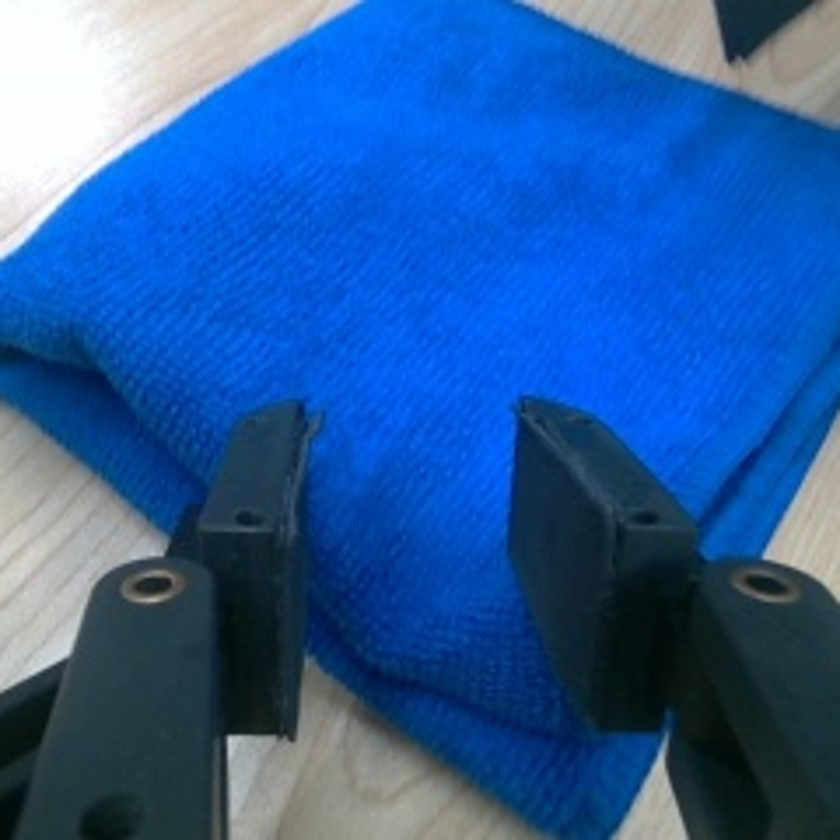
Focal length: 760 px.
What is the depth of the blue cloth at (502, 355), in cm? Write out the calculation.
Real span ~ 12.9 cm
Opposite edges: (147, 143), (775, 518)
Span in the image = sqrt((775 - 147)**2 + (518 - 143)**2) = 731 px
Distance = focal length * real span / span in the image = 760 * 12.9 / 731 = 13.4 cm
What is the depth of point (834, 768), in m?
0.043
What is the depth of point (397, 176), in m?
0.149
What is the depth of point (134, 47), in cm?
21.6
